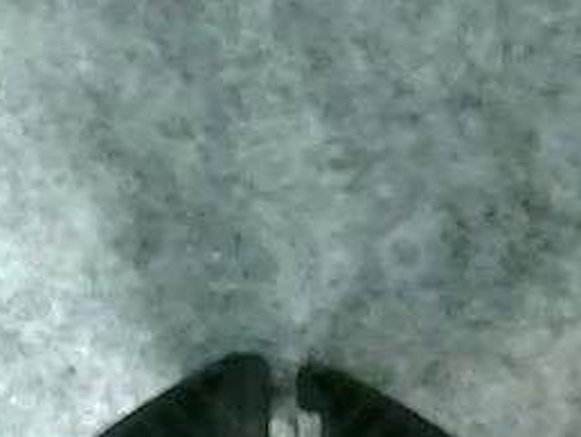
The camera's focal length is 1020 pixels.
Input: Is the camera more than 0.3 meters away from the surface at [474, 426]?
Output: no
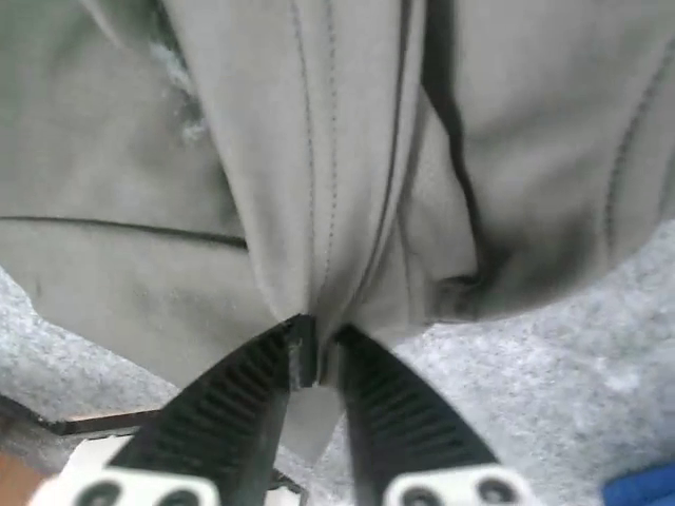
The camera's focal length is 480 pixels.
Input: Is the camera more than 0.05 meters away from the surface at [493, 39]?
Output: yes
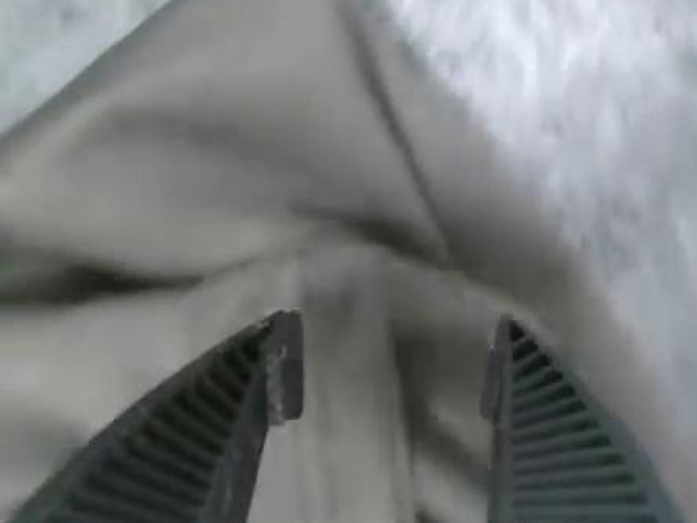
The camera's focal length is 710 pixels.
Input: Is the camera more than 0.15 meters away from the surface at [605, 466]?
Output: no
